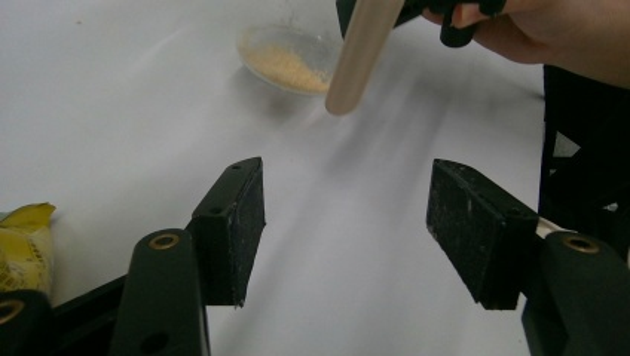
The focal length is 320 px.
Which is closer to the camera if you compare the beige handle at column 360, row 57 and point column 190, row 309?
point column 190, row 309
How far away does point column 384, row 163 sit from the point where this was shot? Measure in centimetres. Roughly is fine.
around 22 cm
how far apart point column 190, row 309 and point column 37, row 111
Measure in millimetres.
around 179 mm
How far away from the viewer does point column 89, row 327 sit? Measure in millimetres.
around 59 mm
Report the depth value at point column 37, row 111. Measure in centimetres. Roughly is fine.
around 17 cm
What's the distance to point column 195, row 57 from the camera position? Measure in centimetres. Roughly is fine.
around 22 cm
